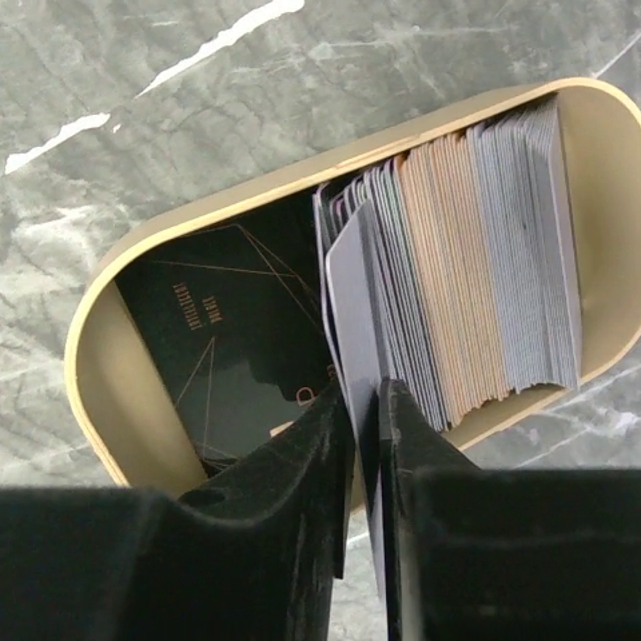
Should the end effector go left or right so it's aligned with the tan tray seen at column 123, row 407?
=> Left.
